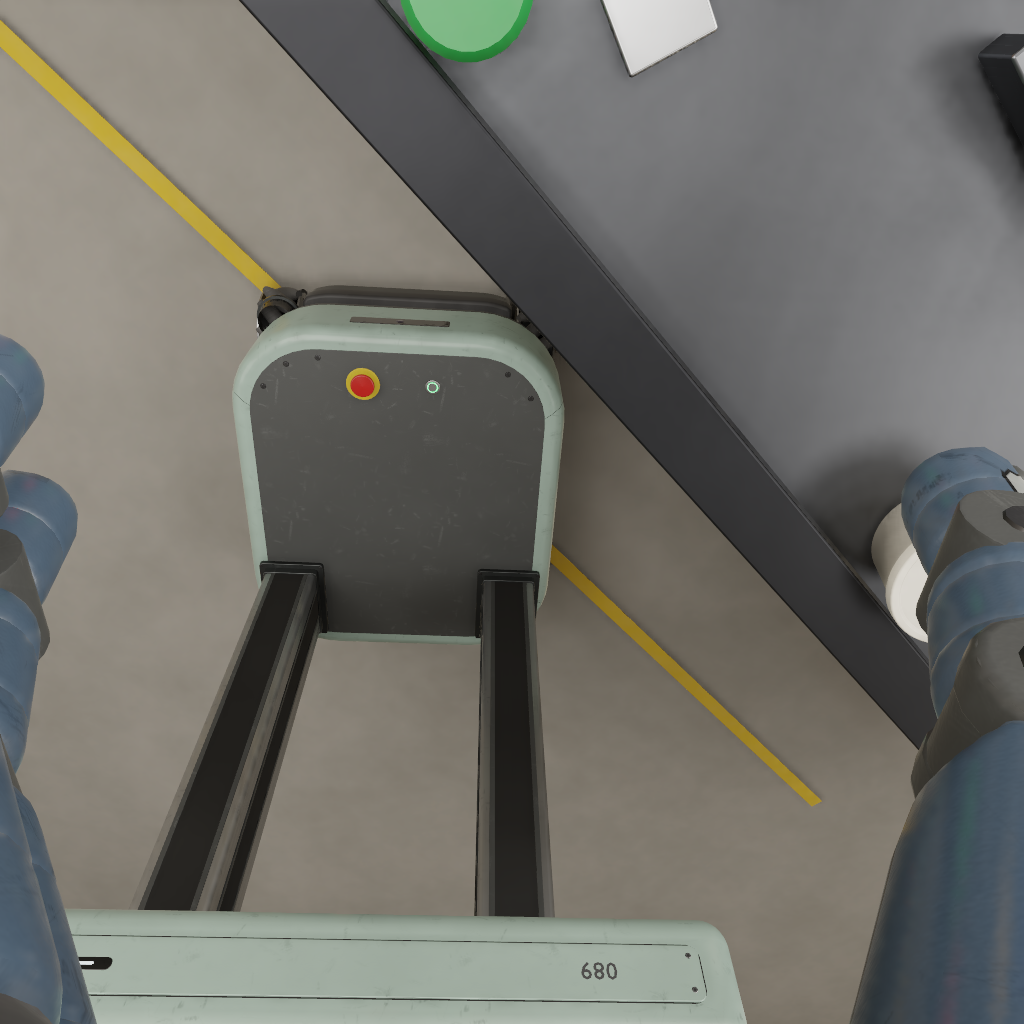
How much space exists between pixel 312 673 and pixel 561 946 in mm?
1338

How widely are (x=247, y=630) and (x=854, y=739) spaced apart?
146.0 cm

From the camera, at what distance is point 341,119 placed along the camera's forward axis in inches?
47.55

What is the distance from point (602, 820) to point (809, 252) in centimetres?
182.9

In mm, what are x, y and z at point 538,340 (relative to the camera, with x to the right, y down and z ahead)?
(40, -258, 1217)

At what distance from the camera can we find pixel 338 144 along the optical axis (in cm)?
122.5

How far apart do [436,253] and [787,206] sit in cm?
91.9

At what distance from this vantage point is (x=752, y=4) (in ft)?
1.375

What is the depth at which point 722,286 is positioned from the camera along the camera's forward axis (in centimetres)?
49.5

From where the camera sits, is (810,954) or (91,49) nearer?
(91,49)

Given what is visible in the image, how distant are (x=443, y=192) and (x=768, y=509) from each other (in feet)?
0.944

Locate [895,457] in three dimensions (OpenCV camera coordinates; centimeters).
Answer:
(26.5, -3.8, 56.0)

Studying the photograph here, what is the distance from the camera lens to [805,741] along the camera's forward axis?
1923mm

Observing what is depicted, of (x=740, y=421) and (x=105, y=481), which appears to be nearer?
(x=740, y=421)

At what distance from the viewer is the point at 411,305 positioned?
1.237m

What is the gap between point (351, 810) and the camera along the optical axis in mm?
2013

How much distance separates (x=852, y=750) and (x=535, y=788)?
128.3cm

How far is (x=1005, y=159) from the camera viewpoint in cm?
46.1

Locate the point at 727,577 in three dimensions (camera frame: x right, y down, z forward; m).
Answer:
(0.443, 0.135, 1.666)

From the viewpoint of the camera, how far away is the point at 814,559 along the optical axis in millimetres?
561

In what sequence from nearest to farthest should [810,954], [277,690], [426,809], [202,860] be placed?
1. [202,860]
2. [277,690]
3. [426,809]
4. [810,954]

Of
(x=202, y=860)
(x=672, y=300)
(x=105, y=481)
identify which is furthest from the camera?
(x=105, y=481)
